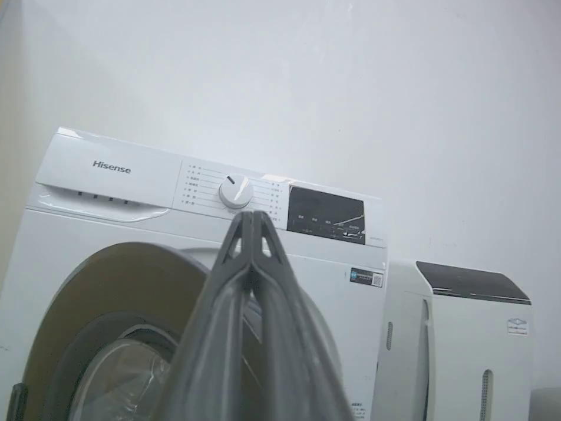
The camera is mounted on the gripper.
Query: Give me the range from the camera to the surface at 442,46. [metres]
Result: 1.06 metres
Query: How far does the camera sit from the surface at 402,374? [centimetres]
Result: 82 centimetres
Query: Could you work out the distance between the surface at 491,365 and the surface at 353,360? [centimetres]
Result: 57 centimetres
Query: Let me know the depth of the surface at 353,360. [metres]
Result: 0.52 metres
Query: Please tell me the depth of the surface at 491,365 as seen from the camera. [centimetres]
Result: 82 centimetres
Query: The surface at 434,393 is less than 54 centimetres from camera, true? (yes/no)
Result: no
